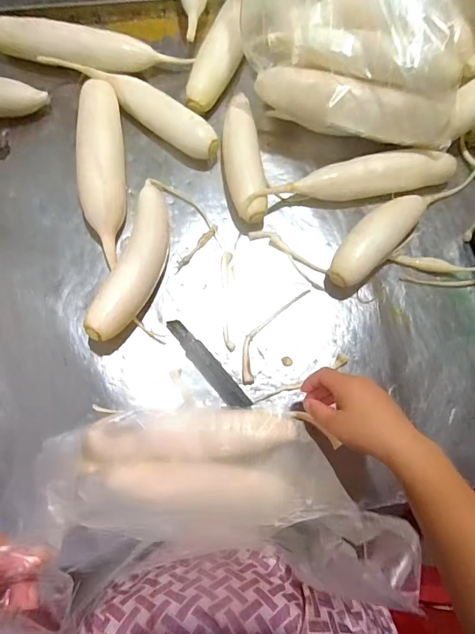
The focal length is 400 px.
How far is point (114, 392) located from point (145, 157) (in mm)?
352

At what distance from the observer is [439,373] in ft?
1.91

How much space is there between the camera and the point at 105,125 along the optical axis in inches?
22.91

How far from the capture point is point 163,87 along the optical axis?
66.7 cm

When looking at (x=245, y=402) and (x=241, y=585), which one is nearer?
(x=241, y=585)

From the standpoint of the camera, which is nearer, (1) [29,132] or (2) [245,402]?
(2) [245,402]

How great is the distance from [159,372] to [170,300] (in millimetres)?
106

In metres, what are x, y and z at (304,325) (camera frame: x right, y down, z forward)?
(0.098, 0.014, 0.585)

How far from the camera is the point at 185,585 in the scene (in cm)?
31.7

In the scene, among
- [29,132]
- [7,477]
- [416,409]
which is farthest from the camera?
[29,132]

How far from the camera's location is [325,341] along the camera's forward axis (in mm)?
581

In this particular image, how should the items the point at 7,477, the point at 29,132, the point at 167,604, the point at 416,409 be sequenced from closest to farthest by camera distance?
the point at 167,604 → the point at 7,477 → the point at 416,409 → the point at 29,132

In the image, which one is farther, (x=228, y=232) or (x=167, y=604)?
(x=228, y=232)

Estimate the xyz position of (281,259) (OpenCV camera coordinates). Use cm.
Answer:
(6.5, -8.3, 60.1)

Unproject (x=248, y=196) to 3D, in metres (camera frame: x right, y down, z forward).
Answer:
(0.016, -0.165, 0.574)

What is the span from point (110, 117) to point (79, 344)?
1.051ft

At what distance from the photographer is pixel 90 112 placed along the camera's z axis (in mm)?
587

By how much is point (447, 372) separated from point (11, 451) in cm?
61.6

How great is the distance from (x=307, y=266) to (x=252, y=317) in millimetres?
114

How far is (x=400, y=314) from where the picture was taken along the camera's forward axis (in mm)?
600

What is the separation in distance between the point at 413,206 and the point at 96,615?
60.9cm

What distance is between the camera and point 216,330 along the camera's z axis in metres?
0.58

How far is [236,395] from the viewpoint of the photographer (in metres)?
0.54
